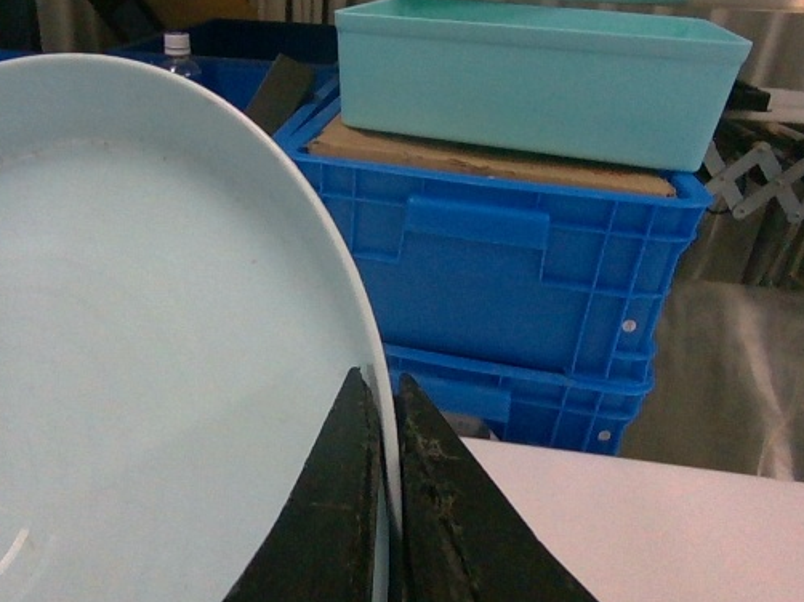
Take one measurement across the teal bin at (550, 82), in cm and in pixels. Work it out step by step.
Physical span: about 29.9 cm
Edges: (340, 66), (725, 97)
Apparent span = sqrt((725 - 340)^2 + (97 - 66)^2) = 386 px
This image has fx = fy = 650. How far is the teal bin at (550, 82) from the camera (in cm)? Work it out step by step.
Distance from the camera = focal length * physical span / apparent span = 650 * 29.9 / 386 = 50.3 cm
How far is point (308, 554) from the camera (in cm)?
6.5
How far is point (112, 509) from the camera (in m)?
0.116
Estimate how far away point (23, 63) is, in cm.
12.8
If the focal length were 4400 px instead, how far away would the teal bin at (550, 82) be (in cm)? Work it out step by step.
Distance from the camera = focal length * physical span / apparent span = 4400 * 29.9 / 386 = 340.8 cm
